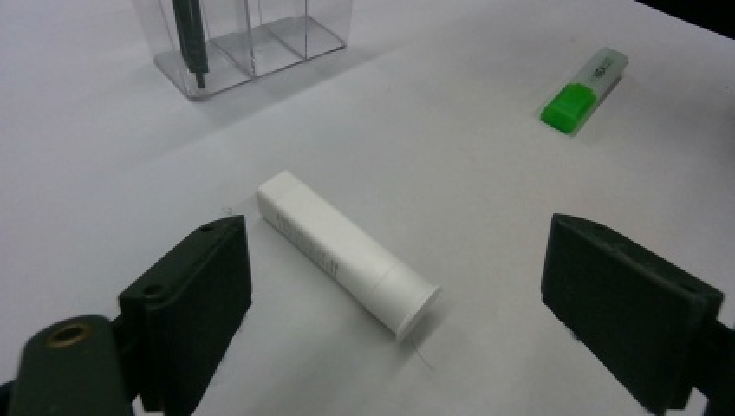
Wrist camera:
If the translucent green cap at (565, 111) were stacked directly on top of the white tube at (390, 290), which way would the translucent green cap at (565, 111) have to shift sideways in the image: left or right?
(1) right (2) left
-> (2)
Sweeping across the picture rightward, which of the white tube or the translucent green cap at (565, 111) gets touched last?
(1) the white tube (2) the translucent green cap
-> (2)
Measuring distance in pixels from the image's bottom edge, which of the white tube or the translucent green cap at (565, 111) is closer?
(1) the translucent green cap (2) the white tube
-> (2)
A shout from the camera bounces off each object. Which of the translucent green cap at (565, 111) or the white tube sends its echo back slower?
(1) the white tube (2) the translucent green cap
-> (2)
